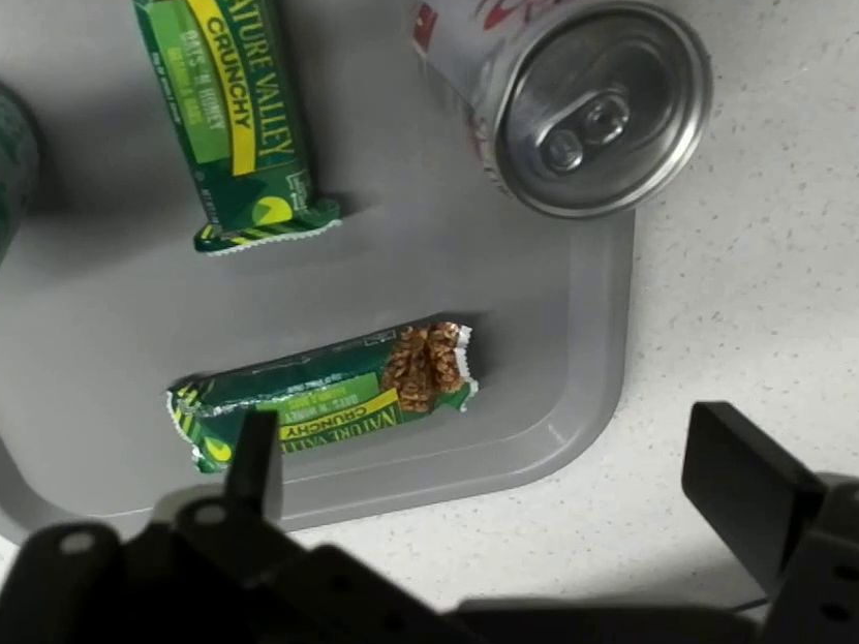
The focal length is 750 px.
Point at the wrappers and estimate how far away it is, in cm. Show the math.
Position in the image: (237, 102)
Edges: (174, 123), (296, 91)
Span in the image = √((296 - 174)² + (123 - 91)²) = 126 px
Physical span ≈ 4.2 cm
Depth = focal length × physical span / span in the image = 750 × 4.2 / 126 = 25.0 cm
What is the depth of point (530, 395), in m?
0.367
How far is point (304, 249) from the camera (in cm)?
30.9
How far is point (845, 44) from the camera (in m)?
0.288
